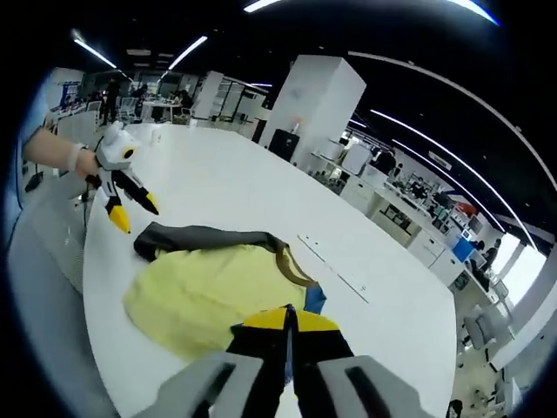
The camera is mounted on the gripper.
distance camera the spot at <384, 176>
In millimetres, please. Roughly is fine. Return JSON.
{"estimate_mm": 2198}
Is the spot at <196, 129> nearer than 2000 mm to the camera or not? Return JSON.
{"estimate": true}
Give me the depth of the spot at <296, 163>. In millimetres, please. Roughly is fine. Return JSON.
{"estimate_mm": 2866}
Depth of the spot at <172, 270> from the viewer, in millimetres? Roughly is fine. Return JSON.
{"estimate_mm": 265}
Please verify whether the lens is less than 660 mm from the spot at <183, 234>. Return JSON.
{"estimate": true}
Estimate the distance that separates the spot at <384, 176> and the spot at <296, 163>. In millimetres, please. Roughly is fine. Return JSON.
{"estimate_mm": 1390}
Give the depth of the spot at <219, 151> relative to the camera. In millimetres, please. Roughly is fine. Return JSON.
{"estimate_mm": 987}
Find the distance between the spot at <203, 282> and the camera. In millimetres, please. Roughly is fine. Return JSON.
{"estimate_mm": 293}
